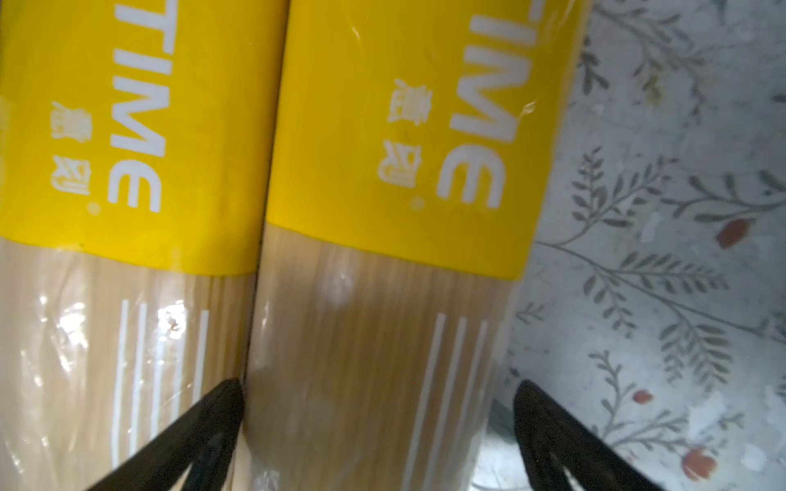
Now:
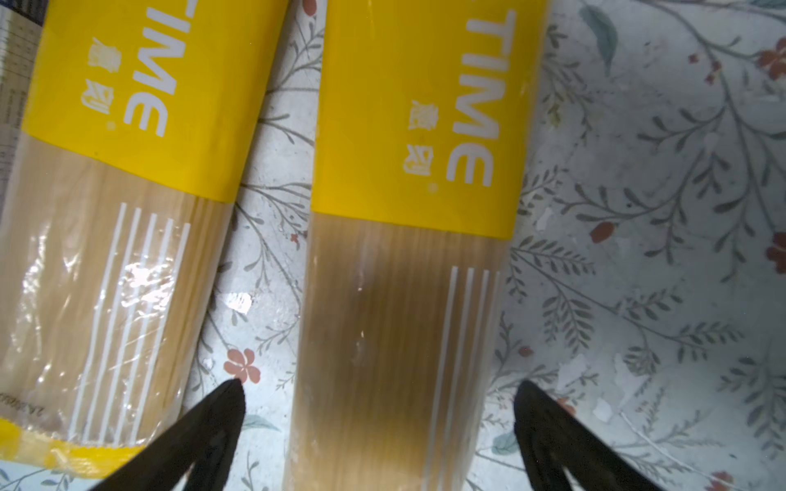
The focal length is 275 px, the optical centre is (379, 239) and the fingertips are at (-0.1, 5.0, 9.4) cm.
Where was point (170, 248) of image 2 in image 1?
[189, 346]
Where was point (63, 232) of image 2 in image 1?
[58, 346]
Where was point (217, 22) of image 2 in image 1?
[204, 53]
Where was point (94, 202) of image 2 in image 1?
[89, 304]
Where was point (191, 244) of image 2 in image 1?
[213, 335]
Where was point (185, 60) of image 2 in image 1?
[172, 110]
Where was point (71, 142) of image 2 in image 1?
[50, 237]
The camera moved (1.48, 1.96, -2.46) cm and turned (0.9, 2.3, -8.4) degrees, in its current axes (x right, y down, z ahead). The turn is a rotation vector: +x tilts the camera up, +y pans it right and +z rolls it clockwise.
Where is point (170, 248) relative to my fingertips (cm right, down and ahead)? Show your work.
Same point in image 1: (189, 346)
Lens distortion: small
Without the rotation = (189, 346) rotated by (-0.9, -2.3, 8.4) degrees = (157, 323)
Shift in y = 323 - 248 = 75 px
Pixels from centre = 323 - 239 = 84 px
Depth = (focal length * move down - pixels from centre * move ahead) / shift = (275 * 1.96 - 84 * (-2.46)) / 75 = (539 - (-206.64)) / 75 = 745.64 / 75 = 9.9 cm
Right of the camera = (x - centre x) * depth / focal length = (170 - 379) * 9.9 / 275 = -7.5 cm
Down from the camera = (y - centre y) * depth / focal length = (248 - 239) * 9.9 / 275 = 0.3 cm
Offset = (right, down, depth) - fingertips = (-7.5, 0.3, 9.9) - (-0.1, 5.0, 9.4) = (-7.4, -4.7, 0.5) cm
Between the fingers? no
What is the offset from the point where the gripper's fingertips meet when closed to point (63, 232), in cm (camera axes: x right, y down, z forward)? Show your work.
Same point in image 1: (58, 346)
Lens distortion: small
Without the rotation = (58, 346) rotated by (-0.9, -2.3, 8.4) degrees = (15, 305)
Shift in y = 305 - 232 = 73 px
Pixels from centre = 305 - 239 = 66 px
Depth = (focal length * move down - pixels from centre * move ahead) / shift = (275 * 1.96 - 66 * (-2.46)) / 73 = (539 - (-162.36)) / 73 = 701.36 / 73 = 9.6 cm
Right of the camera = (x - centre x) * depth / focal length = (63 - 379) * 9.6 / 275 = -11.0 cm
Down from the camera = (y - centre y) * depth / focal length = (232 - 239) * 9.6 / 275 = -0.2 cm
Offset = (right, down, depth) - fingertips = (-11.0, -0.2, 9.6) - (-0.1, 5.0, 9.4) = (-10.9, -5.2, 0.2) cm
Between the fingers? no
